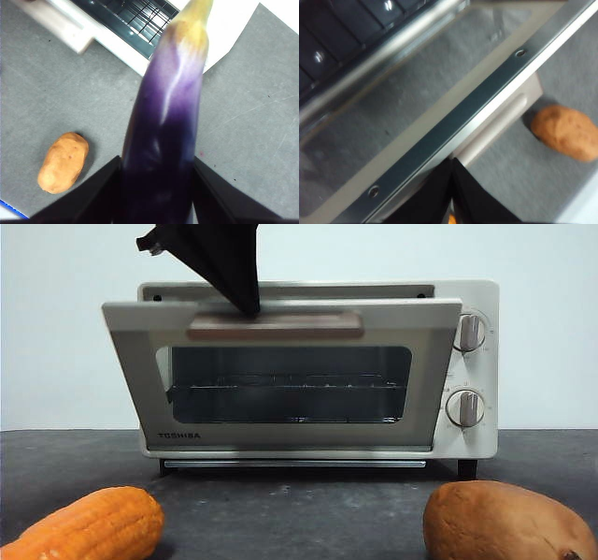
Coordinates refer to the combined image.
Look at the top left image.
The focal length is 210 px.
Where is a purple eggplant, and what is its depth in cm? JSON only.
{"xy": [164, 130], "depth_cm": 8.9}
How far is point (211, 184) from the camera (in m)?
0.085
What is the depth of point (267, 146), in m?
0.497
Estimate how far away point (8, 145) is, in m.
0.335
